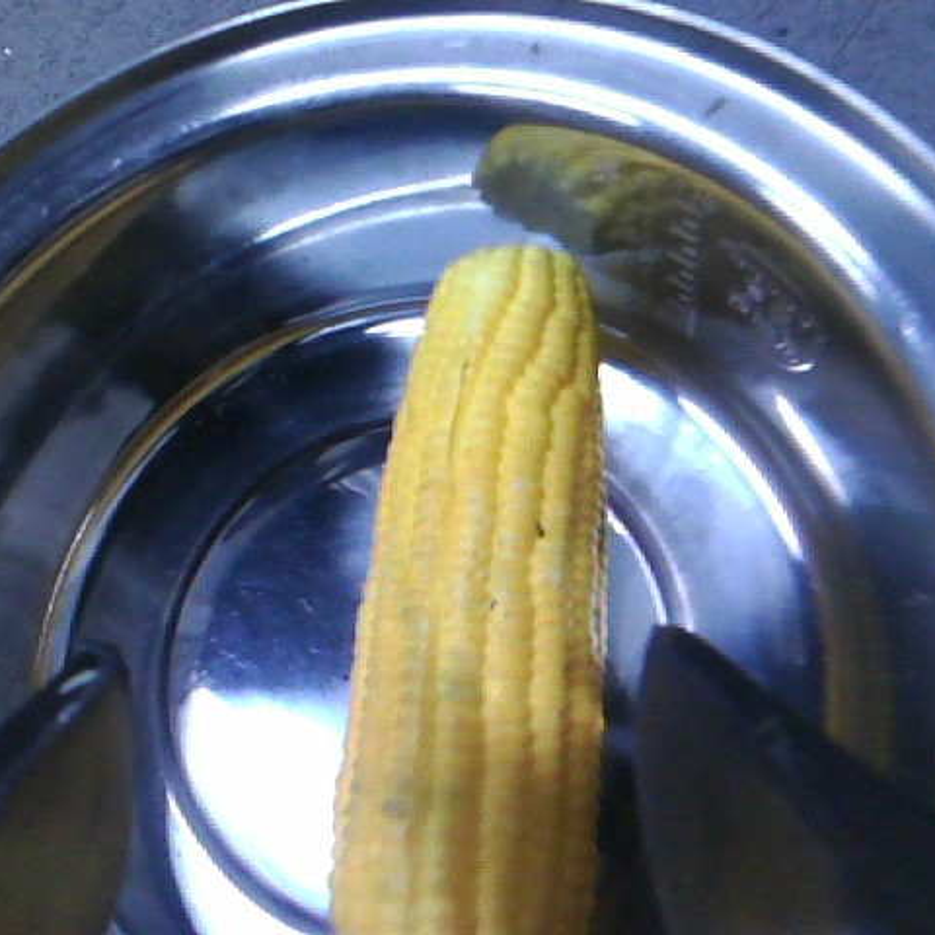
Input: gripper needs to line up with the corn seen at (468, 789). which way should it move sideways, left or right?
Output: Right.
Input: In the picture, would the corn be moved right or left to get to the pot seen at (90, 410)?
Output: Left.
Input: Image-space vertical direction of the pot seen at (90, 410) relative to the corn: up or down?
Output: Up.
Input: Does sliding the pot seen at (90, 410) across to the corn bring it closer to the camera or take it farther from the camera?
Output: Closer.
